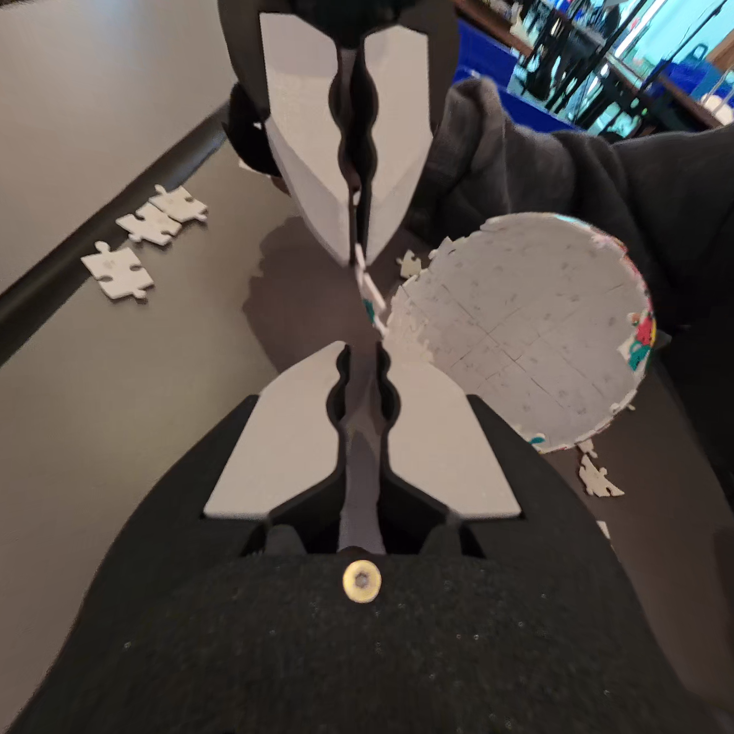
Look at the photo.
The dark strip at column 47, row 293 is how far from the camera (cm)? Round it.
I'd say 16 centimetres.

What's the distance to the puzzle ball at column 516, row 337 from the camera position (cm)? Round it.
Depth: 15 centimetres.

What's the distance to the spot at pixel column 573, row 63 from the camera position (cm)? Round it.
Estimated at 336 centimetres.

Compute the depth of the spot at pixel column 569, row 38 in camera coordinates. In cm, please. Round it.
It's roughly 326 centimetres from the lens.

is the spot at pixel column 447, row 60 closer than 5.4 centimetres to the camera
Nope

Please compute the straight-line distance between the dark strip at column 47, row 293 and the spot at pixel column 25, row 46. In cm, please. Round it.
About 24 centimetres, straight-line.

